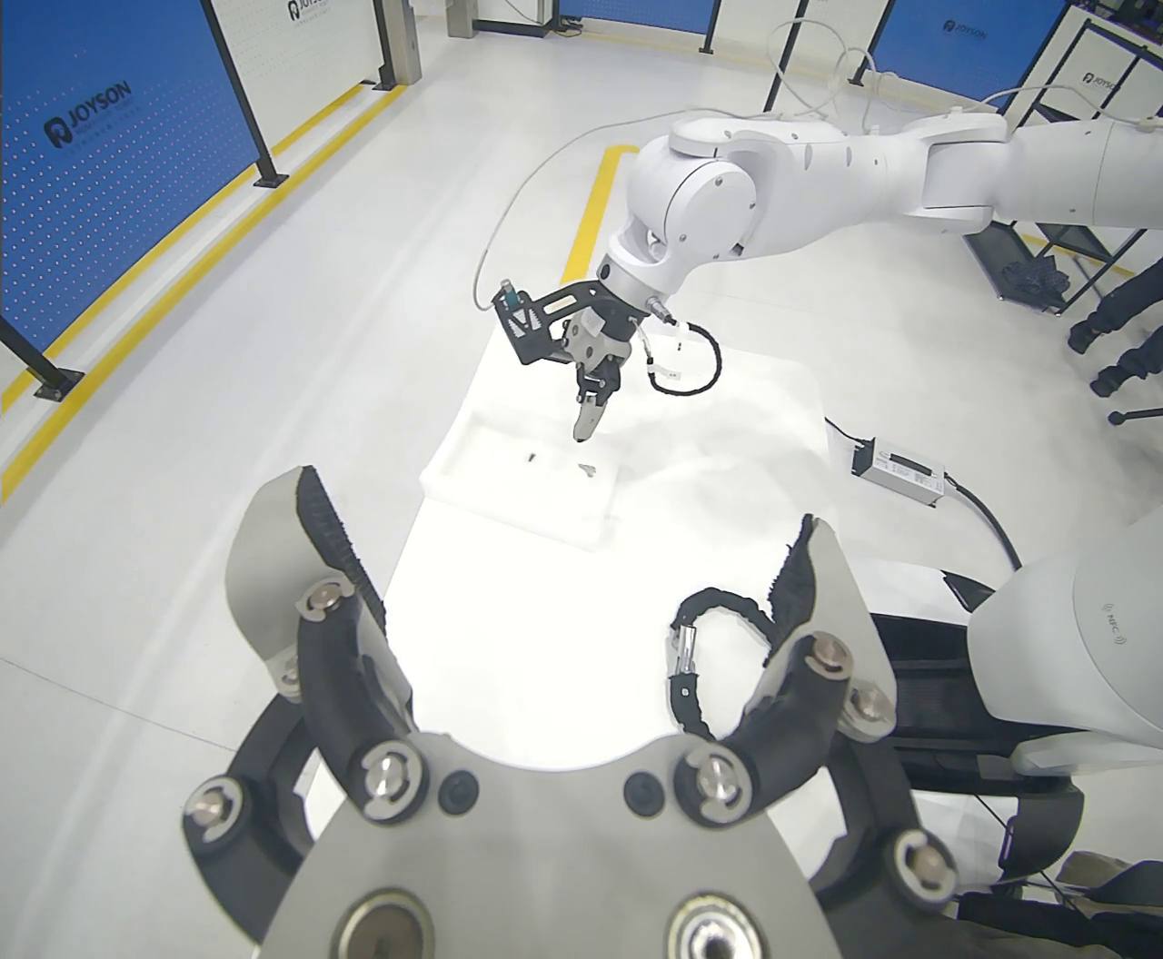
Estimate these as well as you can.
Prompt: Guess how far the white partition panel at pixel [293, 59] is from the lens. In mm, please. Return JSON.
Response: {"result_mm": 2112}

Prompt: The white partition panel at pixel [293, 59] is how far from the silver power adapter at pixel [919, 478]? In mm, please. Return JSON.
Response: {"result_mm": 3507}

